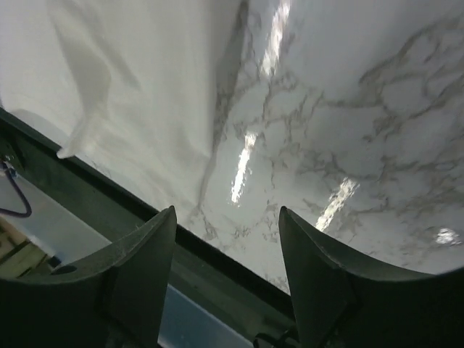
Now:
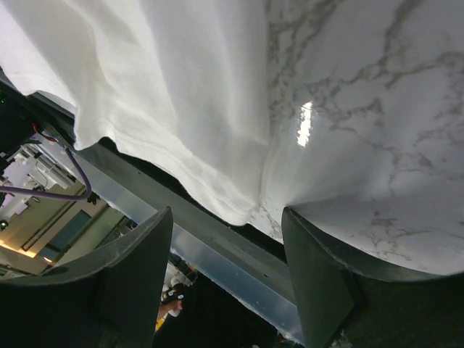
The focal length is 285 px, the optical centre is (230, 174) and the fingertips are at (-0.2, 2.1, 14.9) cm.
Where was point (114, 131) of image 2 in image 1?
[94, 146]
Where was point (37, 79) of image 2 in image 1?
[27, 101]
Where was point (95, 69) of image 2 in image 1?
[100, 99]
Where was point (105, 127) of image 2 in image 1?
[87, 143]
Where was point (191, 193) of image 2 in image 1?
[149, 200]
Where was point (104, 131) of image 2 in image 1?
[84, 146]
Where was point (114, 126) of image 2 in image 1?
[97, 142]
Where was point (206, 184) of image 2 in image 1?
[162, 190]
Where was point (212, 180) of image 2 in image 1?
[168, 187]
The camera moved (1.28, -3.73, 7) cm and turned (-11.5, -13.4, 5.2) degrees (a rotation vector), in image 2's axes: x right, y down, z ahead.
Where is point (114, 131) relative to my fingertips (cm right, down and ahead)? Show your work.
Same point in image 1: (94, 146)
Lens distortion: small
Without the rotation = (94, 146) rotated by (11.5, 13.4, -5.2) degrees = (161, 100)
Parallax in x = 161 - 114 = 47 px
Pixels from centre = 161 - 230 = -69 px
Depth = (focal length · move right - pixels from centre · move ahead) / parallax = (285 · 1.28 - (-69) · 7) / 47 = (364.8 - (-483)) / 47 = 847.8 / 47 = 18.0 cm
Right of the camera = (x - centre x) · depth / focal length = (114 - 230) · 18.0 / 285 = -7.3 cm
Down from the camera = (y - centre y) · depth / focal length = (131 - 174) · 18.0 / 285 = -2.7 cm
From the fingertips = (right, down, depth) - fingertips = (-7.3, -2.7, 18.0) - (-0.2, 2.1, 14.9) = (-7.1, -4.8, 3.1) cm
Between the fingers? no
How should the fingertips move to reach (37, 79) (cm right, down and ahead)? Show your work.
Same point in image 1: (27, 101)
Lens distortion: small
Without the rotation = (27, 101) rotated by (11.5, 13.4, -5.2) degrees = (98, 65)
Parallax in x = 98 - 37 = 61 px
Pixels from centre = 98 - 230 = -132 px
Depth = (focal length · move right - pixels from centre · move ahead) / parallax = (285 · 1.28 - (-132) · 7) / 61 = (364.8 - (-924)) / 61 = 1288.8 / 61 = 21.1 cm
Right of the camera ≈ -14.6 cm
Down from the camera ≈ -7.2 cm
From the fingertips = (right, down, depth) - fingertips = (-14.6, -7.2, 21.1) - (-0.2, 2.1, 14.9) = (-14.4, -9.3, 6.2) cm
Between the fingers? no
